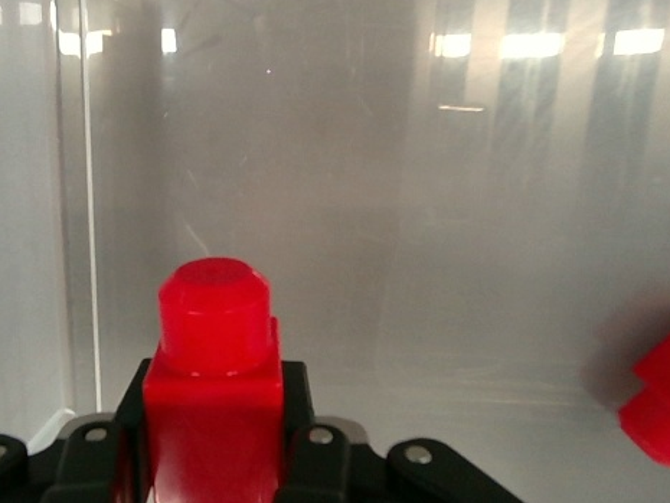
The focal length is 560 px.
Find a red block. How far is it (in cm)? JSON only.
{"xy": [215, 384], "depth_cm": 12.3}
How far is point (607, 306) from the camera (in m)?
0.224
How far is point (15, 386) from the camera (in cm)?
25.3
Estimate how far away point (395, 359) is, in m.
0.236
